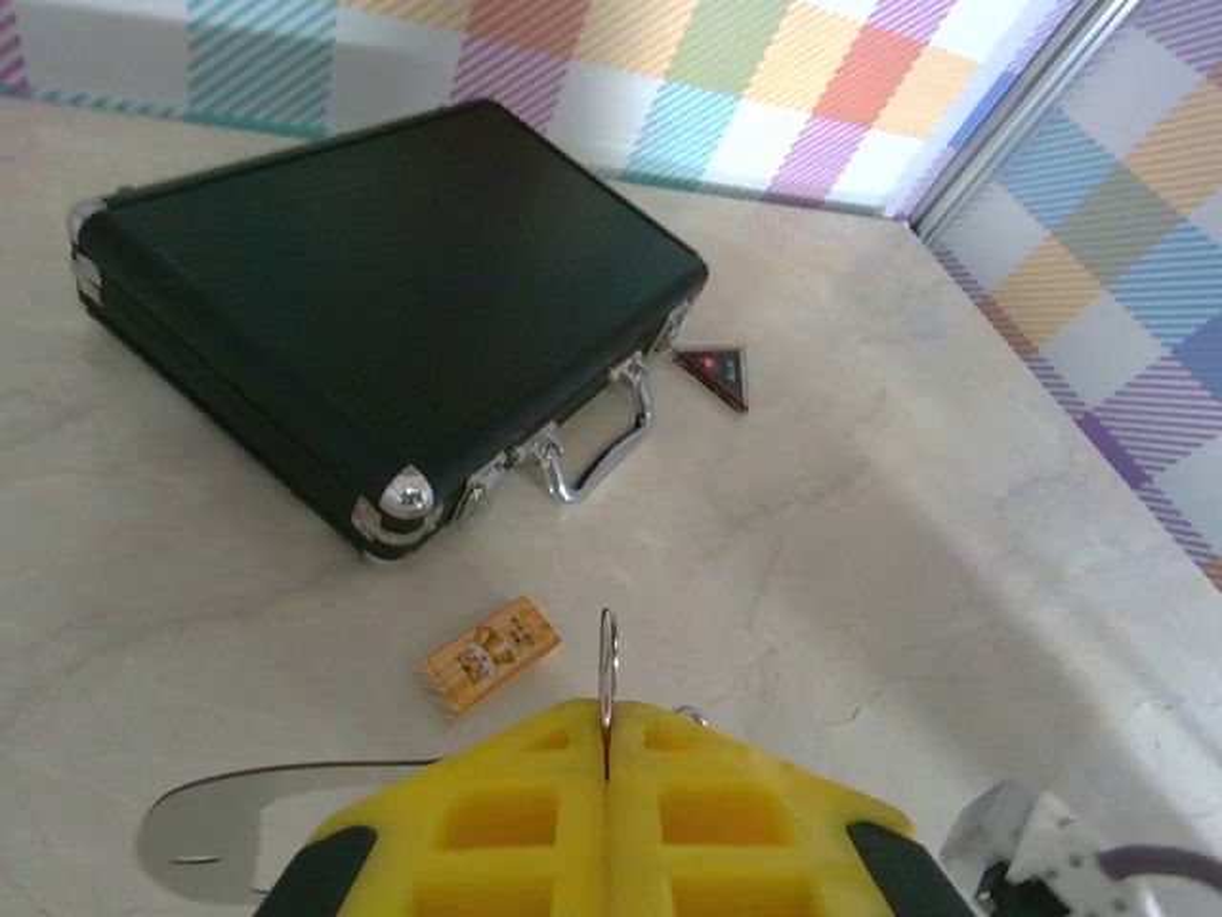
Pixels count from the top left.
In reality, the black ribbed hard case is 242 mm wide.
